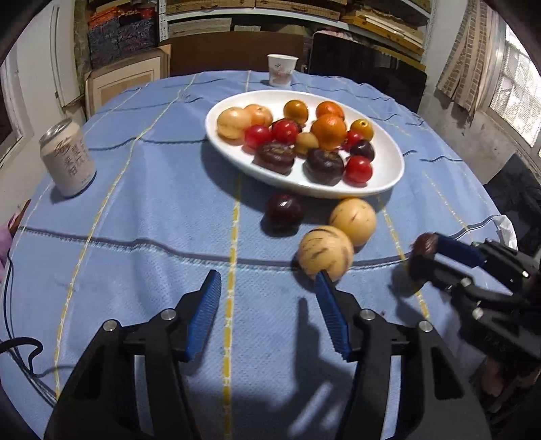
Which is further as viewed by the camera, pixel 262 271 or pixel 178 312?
pixel 262 271

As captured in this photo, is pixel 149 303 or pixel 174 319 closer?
pixel 174 319

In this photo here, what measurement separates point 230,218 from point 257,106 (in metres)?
0.162

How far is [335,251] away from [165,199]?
0.156 meters

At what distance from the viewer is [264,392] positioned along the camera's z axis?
0.098 meters

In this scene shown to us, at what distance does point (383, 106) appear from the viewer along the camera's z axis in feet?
1.481

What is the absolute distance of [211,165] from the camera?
22.1 centimetres

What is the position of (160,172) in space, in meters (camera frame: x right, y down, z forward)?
(-0.118, -0.056, 0.204)

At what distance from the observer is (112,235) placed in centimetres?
15.4

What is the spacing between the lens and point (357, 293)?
0.145m

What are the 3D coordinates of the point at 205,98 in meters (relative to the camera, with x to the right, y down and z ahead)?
(-0.125, -0.249, 0.350)

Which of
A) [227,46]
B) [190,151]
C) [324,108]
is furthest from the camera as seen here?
[227,46]

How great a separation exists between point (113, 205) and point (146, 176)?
1.92 inches

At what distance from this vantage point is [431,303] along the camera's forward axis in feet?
0.447

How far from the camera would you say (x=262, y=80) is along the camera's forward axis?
1.527 feet

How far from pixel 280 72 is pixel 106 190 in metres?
0.442

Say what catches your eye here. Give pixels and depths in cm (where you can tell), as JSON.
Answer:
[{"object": "white oval plate", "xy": [388, 176]}, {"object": "drink can", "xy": [66, 157]}, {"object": "loose dark plum", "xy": [283, 211], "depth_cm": 15.5}, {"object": "paper cup", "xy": [281, 69], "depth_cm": 39.2}]

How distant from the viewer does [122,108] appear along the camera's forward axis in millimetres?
333
